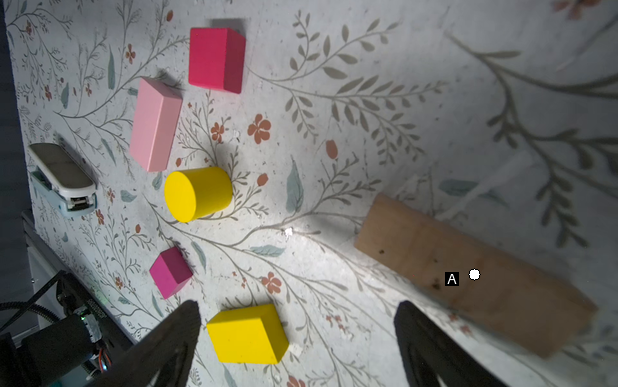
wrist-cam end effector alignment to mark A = 69 mm right, 22 mm up
